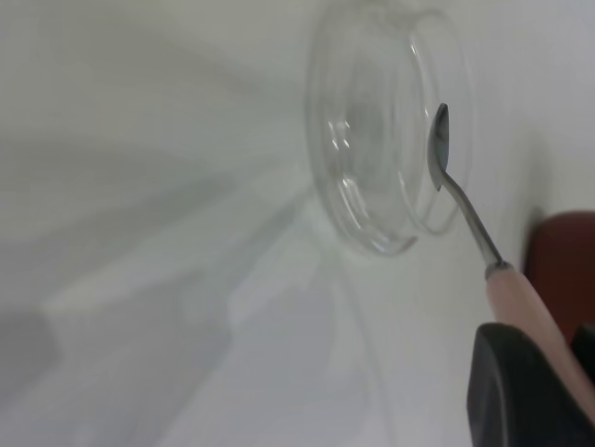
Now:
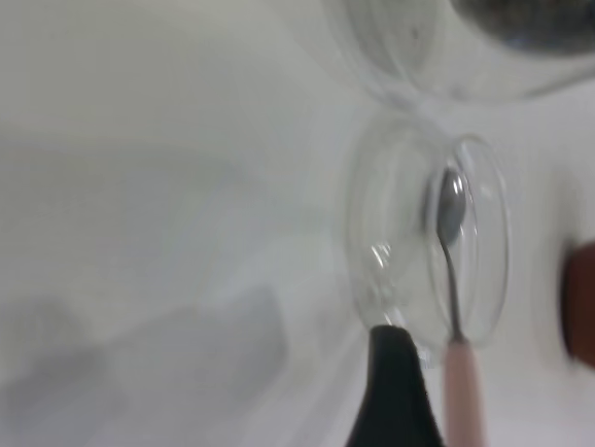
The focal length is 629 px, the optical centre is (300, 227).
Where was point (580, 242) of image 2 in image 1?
[548, 214]
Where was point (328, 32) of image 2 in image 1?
out of view
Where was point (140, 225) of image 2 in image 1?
out of view
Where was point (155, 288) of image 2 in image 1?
[127, 24]
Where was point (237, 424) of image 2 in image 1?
[192, 202]
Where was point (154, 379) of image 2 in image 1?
[115, 112]
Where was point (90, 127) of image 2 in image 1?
out of view
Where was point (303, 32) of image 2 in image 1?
out of view
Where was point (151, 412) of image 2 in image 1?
[108, 142]
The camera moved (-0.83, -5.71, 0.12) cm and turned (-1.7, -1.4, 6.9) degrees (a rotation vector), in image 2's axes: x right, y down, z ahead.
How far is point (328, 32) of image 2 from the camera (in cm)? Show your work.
Match in image 1: out of view, so can't triangulate
Depth by eye: about 19.6 cm
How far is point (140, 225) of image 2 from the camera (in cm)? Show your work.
Match in image 1: out of view, so can't triangulate
Depth by eye: about 13.4 cm
